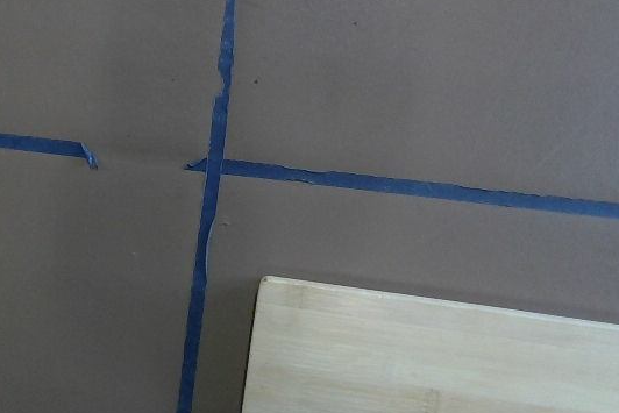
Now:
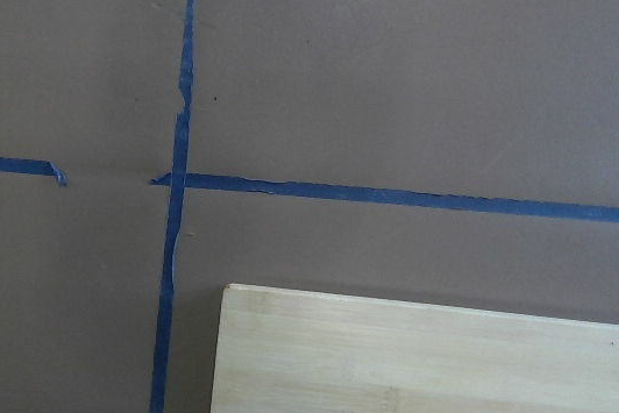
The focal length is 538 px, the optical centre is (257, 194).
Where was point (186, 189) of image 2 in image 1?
[223, 176]
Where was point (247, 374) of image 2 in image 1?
[282, 370]
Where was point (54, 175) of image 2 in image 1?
[84, 157]
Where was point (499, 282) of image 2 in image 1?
[548, 283]
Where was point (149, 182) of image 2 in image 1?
[184, 167]
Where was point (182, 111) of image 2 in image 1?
[220, 93]
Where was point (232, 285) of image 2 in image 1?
[268, 278]
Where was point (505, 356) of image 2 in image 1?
[552, 361]
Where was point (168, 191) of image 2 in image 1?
[203, 177]
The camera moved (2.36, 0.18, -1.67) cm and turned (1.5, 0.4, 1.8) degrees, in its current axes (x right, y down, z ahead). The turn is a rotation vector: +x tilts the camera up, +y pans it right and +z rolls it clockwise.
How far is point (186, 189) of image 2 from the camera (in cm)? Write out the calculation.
In image 1: (223, 176)
Lens distortion: small
Corrected for the turn = (223, 176) rotated by (-1.5, -0.4, -1.8) degrees = (219, 191)
Shift in x = 219 - 186 = 33 px
Pixels from centre = 219 - 257 = -38 px
Depth = (focal length × move right - pixels from centre × move ahead) / shift = (538 × 2.36 - (-38) × (-1.67)) / 33 = (1269.68 - 63.46) / 33 = 1206.22 / 33 = 36.6 cm
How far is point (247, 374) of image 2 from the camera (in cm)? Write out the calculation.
In image 1: (282, 370)
Lens distortion: small
Corrected for the turn = (282, 370) rotated by (-1.5, -0.4, -1.8) degrees = (284, 385)
Shift in x = 284 - 247 = 37 px
Pixels from centre = 284 - 257 = 27 px
Depth = (focal length × move right - pixels from centre × move ahead) / shift = (538 × 2.36 - 27 × (-1.67)) / 37 = (1269.68 - (-45.09)) / 37 = 1314.77 / 37 = 35.5 cm
